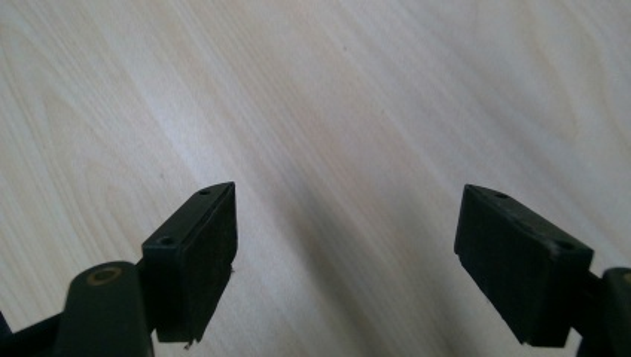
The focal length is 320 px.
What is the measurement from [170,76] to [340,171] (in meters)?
0.084

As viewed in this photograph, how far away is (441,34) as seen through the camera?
0.128 metres

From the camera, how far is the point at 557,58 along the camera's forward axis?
12.3 cm

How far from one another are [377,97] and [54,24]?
0.490 ft

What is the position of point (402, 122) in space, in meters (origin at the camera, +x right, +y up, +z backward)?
(0.035, 0.022, -0.129)

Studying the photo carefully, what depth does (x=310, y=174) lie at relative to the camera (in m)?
0.132

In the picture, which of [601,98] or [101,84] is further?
[101,84]

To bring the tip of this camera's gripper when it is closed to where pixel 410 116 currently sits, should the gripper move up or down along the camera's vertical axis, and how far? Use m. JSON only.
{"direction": "up", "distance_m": 0.031}

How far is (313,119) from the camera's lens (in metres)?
0.132

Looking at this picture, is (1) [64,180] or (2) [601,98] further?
(1) [64,180]

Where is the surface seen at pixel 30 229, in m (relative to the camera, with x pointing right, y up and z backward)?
(-0.127, -0.023, -0.144)

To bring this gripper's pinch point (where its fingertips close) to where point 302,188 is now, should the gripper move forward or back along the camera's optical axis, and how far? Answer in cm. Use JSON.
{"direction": "forward", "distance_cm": 2.0}

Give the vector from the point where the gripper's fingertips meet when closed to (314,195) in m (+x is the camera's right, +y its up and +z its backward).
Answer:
(-0.009, -0.001, -0.019)

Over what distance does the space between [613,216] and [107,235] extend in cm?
20.3

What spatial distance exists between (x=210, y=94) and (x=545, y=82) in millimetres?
134

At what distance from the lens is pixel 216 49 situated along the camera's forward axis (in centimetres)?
13.8

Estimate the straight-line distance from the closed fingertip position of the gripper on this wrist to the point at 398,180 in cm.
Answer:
2.9

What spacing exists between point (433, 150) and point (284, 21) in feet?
0.267

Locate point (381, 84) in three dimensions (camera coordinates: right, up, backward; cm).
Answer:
(2.7, 3.8, -13.0)

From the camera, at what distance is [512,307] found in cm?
7.3

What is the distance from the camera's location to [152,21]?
5.57 inches

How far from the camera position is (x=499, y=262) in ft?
0.253

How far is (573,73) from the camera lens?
122 mm

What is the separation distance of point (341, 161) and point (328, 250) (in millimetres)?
36
